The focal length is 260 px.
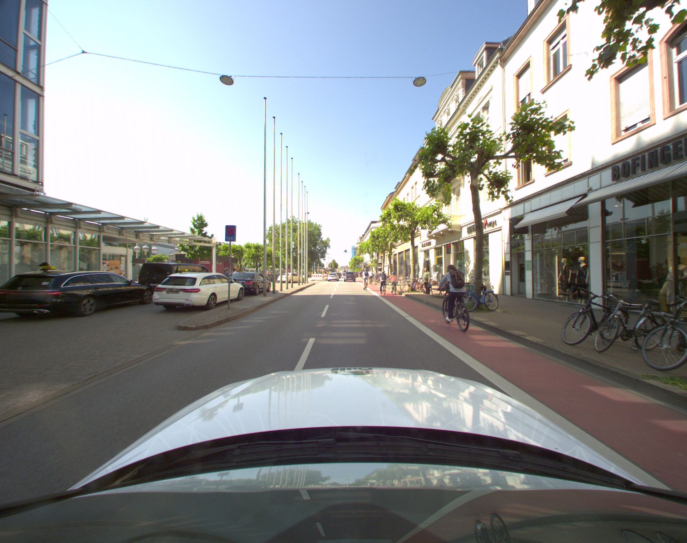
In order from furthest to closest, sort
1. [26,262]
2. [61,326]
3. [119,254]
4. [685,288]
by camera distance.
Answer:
[119,254]
[26,262]
[685,288]
[61,326]

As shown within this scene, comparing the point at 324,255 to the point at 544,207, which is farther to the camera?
the point at 324,255

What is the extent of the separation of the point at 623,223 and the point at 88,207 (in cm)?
2165

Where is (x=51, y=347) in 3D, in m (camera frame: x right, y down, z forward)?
(-6.08, 1.57, 5.26)

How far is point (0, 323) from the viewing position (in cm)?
731

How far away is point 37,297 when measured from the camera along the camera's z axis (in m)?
7.56

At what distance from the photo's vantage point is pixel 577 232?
13055 mm

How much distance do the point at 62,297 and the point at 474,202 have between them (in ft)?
45.7

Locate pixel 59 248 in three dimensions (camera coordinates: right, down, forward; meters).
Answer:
(-16.26, -1.20, 14.45)

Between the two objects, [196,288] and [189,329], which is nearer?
[189,329]

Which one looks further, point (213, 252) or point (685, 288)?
point (213, 252)

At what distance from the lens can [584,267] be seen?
34.9 feet

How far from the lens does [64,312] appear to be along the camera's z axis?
7888 mm

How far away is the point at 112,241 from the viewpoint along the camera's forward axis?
1790 centimetres

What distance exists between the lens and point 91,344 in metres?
5.54

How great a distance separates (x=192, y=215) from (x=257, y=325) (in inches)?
904

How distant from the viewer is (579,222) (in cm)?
1308

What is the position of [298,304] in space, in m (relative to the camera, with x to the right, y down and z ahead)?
(-2.40, 1.63, 12.40)

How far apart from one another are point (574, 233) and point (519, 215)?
261 cm

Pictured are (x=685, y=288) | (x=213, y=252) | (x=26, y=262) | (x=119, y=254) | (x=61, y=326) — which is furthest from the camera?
(x=213, y=252)

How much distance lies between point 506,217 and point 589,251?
5.59m

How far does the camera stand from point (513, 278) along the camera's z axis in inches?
577

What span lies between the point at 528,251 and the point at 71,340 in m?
17.5
